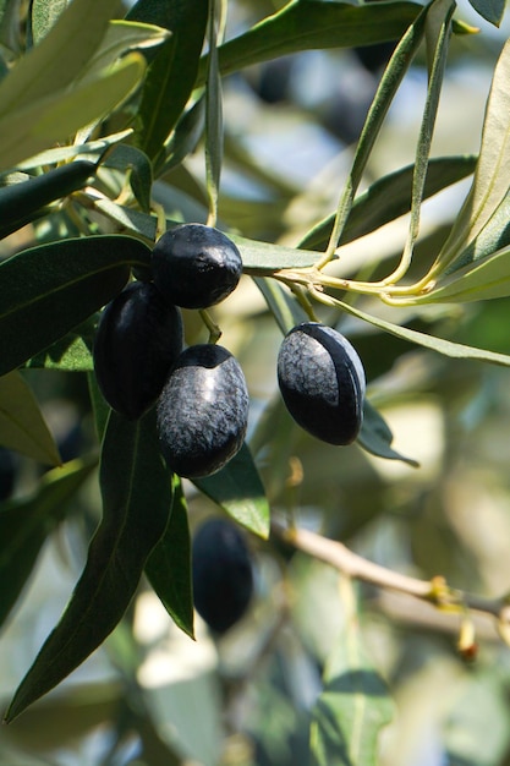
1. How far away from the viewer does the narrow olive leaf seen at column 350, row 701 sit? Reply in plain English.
The range from the camera to the narrow olive leaf seen at column 350, row 701 is 42.9 cm.
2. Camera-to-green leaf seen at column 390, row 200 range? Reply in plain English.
The range from the camera to the green leaf seen at column 390, row 200 is 32.4 cm.
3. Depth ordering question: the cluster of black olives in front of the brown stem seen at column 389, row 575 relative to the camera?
Yes
